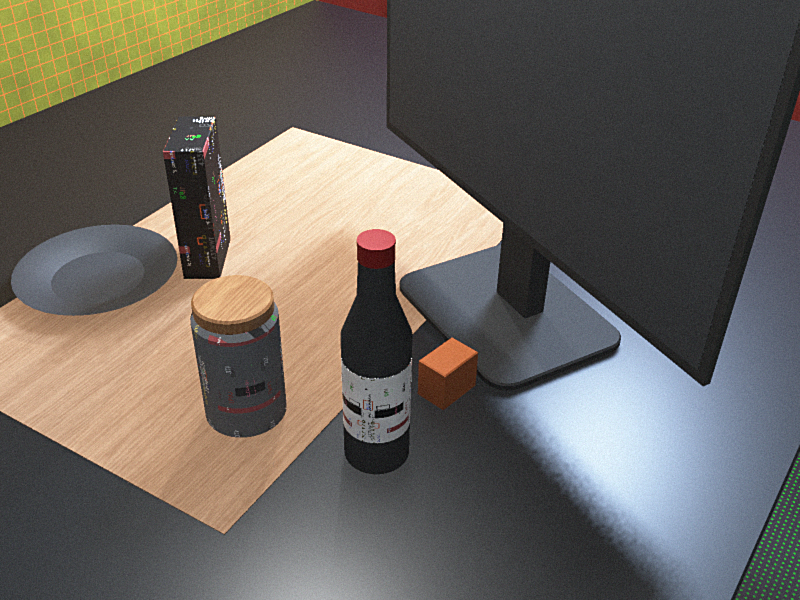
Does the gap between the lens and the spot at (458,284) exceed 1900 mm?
no
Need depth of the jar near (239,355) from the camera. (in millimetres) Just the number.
747
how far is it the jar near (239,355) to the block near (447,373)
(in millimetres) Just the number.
199
